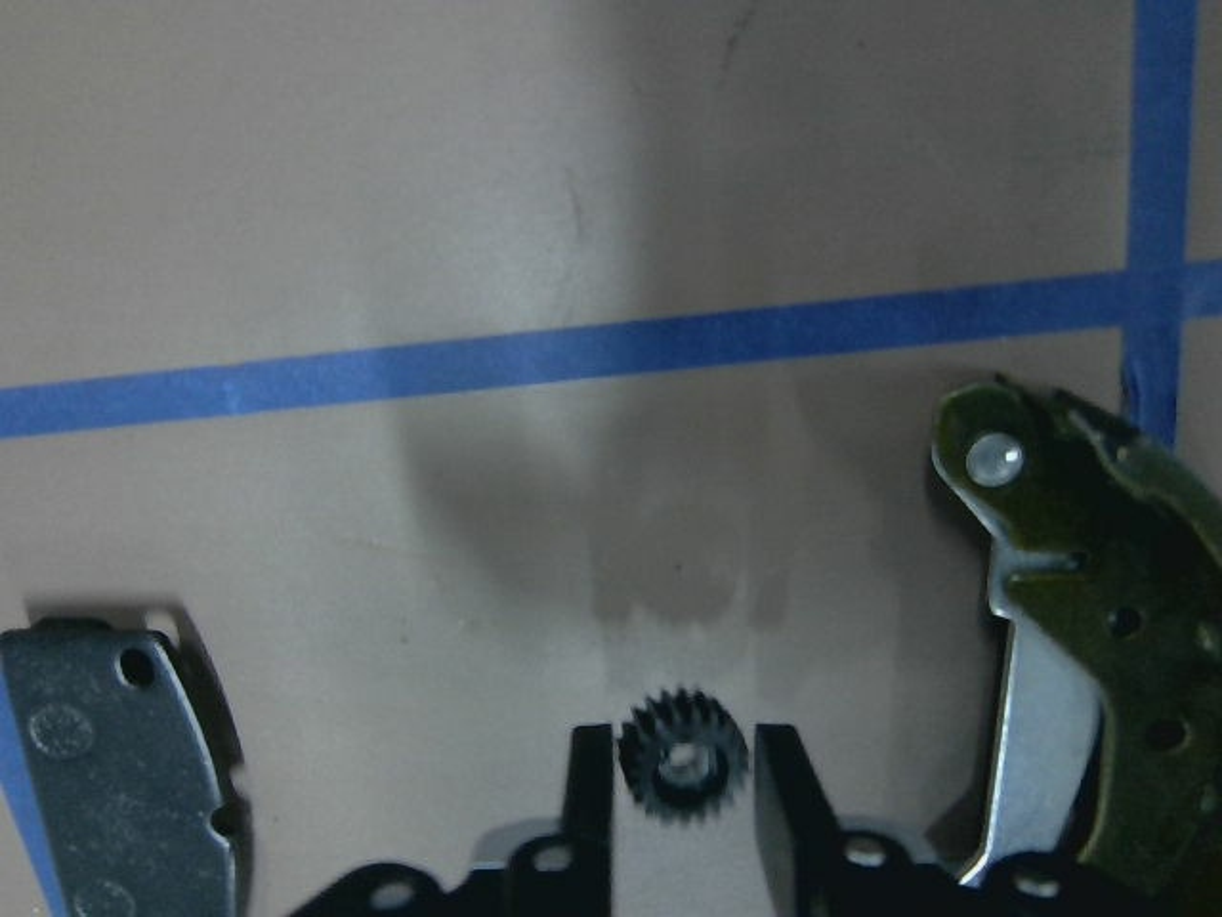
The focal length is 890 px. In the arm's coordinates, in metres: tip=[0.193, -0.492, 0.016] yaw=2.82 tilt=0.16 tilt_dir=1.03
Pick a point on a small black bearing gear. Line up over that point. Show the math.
Small black bearing gear: at (680, 746)
Spot straight below the gripper: (684, 779)
Gap right in the image ≈ 0.000 m
Gap up in the image ≈ 0.007 m
Image right, in the arm's axes = (cos(yaw), sin(yaw)) = (cos(2.82), sin(2.82)) = (-0.949, 0.316)
Image up, in the arm's axes = (-sin(yaw), cos(yaw)) = (-0.316, -0.949)
Move = gap right * image right + gap up * image up = 0.000 * (-0.949, 0.316) + 0.007 * (-0.316, -0.949) = (-0.002, -0.007) m
Target = tip + move = (0.193, -0.492) + (-0.002, -0.007) = (0.191, -0.499) m
Length of the move = sqrt((-0.002)^2 + (-0.007)^2) = 0.007 m
Lined up before moving (within 0.02 m)? 0.007 < 0.02, so yes
